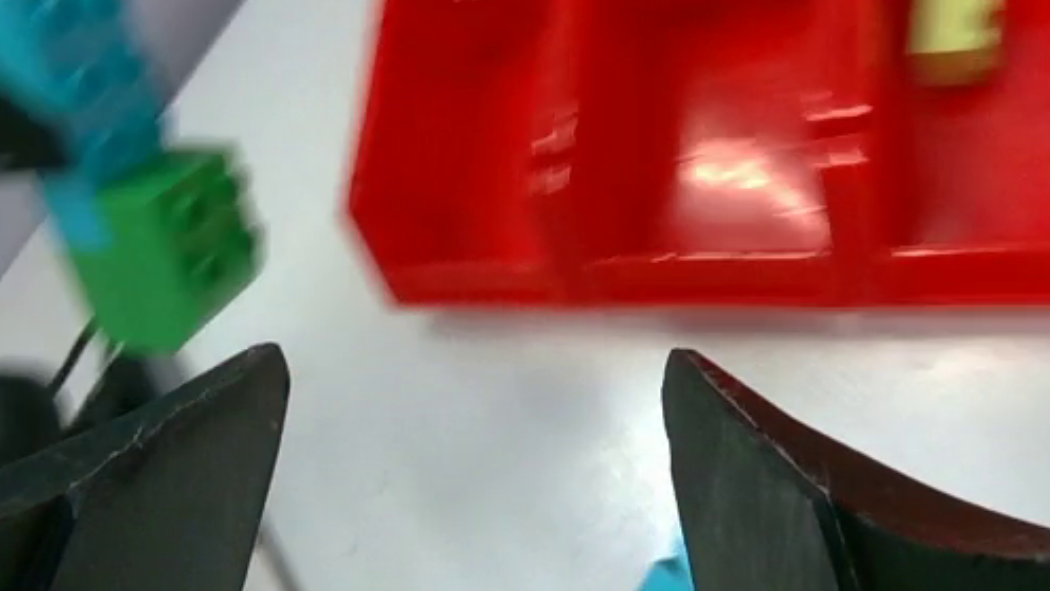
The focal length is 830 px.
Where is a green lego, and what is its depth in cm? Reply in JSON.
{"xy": [176, 259], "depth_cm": 19.9}
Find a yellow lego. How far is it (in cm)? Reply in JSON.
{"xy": [957, 9], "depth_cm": 32.9}
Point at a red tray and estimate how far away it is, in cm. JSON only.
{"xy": [642, 96], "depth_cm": 41.4}
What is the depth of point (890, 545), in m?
0.06
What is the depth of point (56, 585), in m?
0.08
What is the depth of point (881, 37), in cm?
30.9
